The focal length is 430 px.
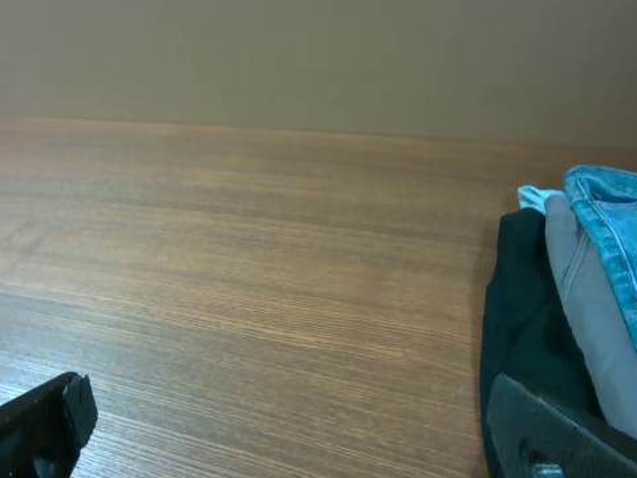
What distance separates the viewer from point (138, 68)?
0.609 m

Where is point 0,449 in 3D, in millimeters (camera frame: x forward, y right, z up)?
(64, -50, -33)

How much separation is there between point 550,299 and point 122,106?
637 mm

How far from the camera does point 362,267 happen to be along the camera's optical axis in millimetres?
378

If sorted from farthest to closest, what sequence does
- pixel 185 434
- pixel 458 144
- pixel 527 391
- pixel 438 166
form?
pixel 458 144 > pixel 438 166 > pixel 185 434 > pixel 527 391

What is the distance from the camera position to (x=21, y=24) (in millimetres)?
602

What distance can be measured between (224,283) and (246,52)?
1.143ft

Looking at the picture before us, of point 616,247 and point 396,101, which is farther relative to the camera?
point 396,101

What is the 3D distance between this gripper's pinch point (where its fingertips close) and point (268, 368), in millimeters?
208

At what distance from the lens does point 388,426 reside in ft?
0.856

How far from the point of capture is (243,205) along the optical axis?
1.512ft

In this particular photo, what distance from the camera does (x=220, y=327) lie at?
323 millimetres

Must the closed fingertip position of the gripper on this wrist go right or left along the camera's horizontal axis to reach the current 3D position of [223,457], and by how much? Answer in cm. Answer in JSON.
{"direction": "left", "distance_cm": 4.9}

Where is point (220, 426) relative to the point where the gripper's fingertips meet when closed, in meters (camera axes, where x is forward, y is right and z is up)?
(0.165, -0.054, -0.080)

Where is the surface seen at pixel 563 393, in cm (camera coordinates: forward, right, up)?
(25.4, 14.0, -8.9)

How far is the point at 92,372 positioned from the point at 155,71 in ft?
1.538

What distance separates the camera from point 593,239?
13.02 inches

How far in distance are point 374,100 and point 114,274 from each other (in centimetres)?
38.6

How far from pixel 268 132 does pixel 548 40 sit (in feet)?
1.171

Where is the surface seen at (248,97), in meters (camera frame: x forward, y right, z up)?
(0.604, -0.100, 0.200)

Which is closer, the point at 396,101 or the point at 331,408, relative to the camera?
the point at 331,408

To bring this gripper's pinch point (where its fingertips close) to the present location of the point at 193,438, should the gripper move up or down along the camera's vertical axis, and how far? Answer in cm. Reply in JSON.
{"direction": "down", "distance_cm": 8.5}

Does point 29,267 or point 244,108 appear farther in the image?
point 244,108

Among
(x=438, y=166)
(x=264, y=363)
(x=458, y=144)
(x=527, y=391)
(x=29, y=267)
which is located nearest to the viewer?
(x=527, y=391)

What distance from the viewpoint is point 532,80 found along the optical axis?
517 millimetres

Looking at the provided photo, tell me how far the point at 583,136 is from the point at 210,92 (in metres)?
0.493

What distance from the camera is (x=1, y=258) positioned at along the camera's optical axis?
39.3cm
